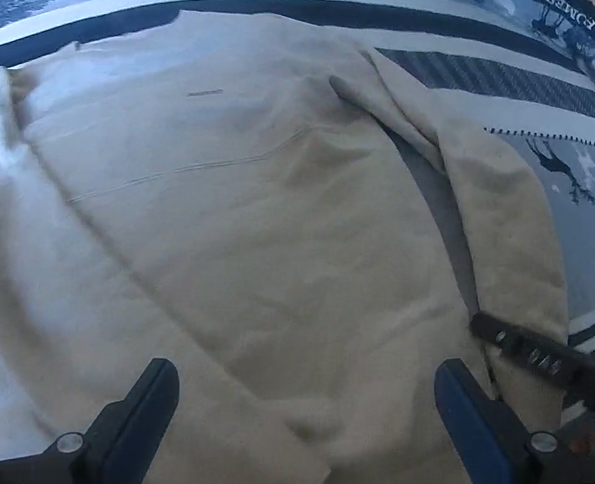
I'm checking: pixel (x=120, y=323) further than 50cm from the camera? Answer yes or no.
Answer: No
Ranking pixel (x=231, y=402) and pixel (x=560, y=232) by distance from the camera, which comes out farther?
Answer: Pixel (x=560, y=232)
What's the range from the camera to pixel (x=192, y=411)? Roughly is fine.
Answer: ~20cm
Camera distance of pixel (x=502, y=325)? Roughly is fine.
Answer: ~22cm
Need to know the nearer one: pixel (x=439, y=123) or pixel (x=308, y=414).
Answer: Pixel (x=308, y=414)
